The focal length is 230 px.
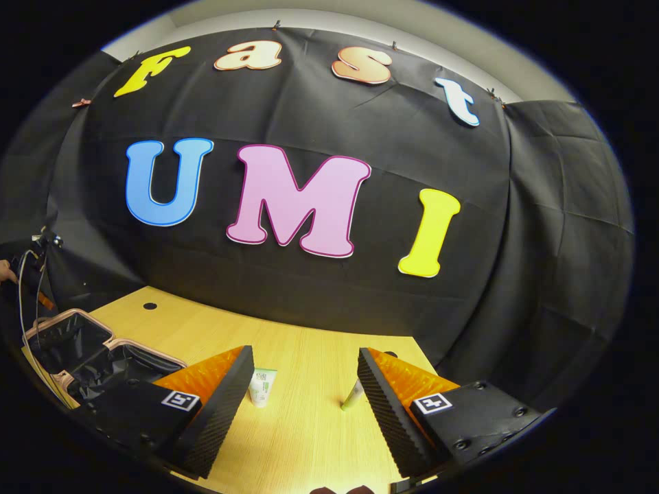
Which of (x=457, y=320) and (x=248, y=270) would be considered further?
(x=457, y=320)

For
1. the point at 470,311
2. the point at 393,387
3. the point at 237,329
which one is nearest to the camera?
the point at 393,387

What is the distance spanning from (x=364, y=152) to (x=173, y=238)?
0.639 meters

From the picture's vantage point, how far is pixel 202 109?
44.5 centimetres

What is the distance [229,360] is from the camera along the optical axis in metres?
0.109

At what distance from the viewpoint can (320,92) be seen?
484mm

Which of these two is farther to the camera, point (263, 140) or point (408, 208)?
point (408, 208)

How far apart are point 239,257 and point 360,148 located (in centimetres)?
49.1

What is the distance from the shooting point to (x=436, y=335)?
2.448ft

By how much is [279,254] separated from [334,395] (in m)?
0.457

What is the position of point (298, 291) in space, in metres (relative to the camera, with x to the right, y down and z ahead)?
(-0.092, 0.153, 0.651)

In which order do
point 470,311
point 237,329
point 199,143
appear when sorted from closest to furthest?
point 199,143 < point 237,329 < point 470,311

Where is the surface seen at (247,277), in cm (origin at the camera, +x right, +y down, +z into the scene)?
(-24.7, 10.5, 62.5)

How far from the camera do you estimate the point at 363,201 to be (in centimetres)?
57.9

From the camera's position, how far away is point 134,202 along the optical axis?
487 millimetres

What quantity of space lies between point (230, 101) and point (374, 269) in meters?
0.719

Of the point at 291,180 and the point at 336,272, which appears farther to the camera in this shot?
the point at 336,272

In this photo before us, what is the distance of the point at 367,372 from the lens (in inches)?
4.39

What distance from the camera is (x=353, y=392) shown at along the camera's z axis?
0.356 m

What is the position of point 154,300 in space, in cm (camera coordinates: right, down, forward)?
(-64.1, 22.5, 59.7)

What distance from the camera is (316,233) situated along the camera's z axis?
0.588 m

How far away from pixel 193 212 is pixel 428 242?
0.708 meters

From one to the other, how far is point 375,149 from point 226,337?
75.4 cm
